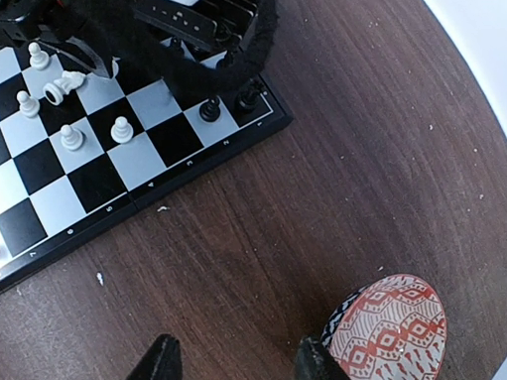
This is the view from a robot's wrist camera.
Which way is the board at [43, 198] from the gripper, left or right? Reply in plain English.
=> Looks like left.
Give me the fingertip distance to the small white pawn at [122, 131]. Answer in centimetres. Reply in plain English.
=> The gap is 17.3 centimeters.
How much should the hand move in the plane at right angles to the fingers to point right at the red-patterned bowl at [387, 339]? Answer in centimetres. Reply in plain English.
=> Move 13.2 centimeters right and 14.6 centimeters down to align with the red-patterned bowl at [387, 339].
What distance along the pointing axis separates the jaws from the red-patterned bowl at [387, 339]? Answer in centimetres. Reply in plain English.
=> 10.3 centimeters ahead.
